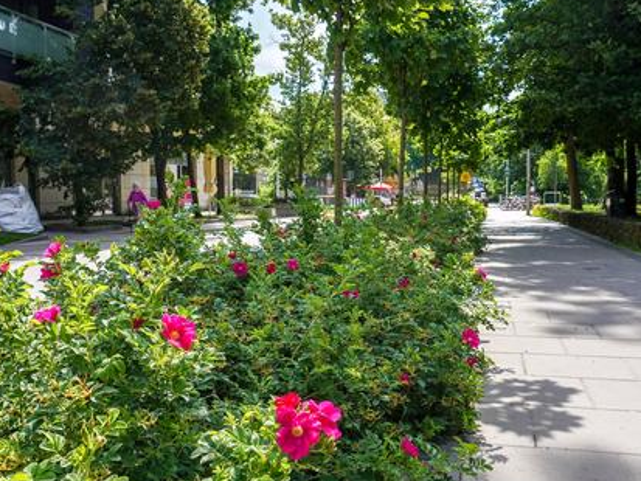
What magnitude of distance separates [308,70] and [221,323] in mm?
42538

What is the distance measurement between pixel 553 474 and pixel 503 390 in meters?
1.61

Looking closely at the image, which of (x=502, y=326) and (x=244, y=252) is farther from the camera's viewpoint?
(x=502, y=326)

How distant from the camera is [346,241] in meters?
5.98

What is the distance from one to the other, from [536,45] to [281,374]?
1783cm

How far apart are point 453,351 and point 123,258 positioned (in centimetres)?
199

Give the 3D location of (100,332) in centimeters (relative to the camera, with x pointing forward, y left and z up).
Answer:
(225, 70, -29)

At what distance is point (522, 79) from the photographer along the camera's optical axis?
75.7 feet

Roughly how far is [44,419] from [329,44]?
6445 millimetres

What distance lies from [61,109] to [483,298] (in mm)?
17859

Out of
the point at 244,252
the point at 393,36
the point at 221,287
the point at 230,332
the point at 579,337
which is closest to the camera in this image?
the point at 230,332

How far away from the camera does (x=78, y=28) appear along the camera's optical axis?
22857 millimetres

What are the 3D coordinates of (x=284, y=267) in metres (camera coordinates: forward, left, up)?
(4.65, 0.23, -0.18)

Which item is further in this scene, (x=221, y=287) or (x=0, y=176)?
(x=0, y=176)

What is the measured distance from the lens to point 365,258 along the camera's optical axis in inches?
188

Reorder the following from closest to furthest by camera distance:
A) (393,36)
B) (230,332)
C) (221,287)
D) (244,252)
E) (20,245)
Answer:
(230,332)
(221,287)
(244,252)
(393,36)
(20,245)

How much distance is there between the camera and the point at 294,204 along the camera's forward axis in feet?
23.1

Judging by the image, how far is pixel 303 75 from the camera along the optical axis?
44716 millimetres

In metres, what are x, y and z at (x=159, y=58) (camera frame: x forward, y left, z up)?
(22.31, 5.04, 5.69)

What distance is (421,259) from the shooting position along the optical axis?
5712 mm

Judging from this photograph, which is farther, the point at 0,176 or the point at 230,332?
the point at 0,176

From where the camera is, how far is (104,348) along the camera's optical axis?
2.26 m

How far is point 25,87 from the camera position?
69.7ft
